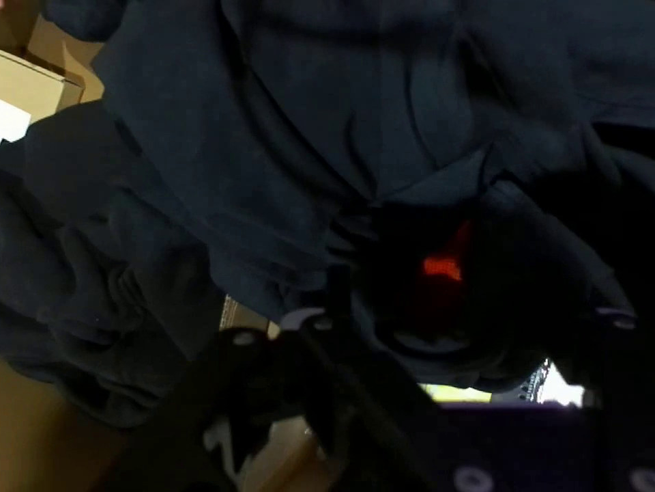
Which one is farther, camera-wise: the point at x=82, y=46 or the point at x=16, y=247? point at x=82, y=46
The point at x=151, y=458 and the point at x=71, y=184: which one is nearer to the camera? point at x=151, y=458
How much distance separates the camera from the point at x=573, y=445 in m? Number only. 0.084
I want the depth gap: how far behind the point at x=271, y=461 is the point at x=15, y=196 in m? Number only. 0.098
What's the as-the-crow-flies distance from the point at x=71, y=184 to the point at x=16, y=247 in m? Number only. 0.072
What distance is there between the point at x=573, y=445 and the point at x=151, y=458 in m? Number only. 0.071
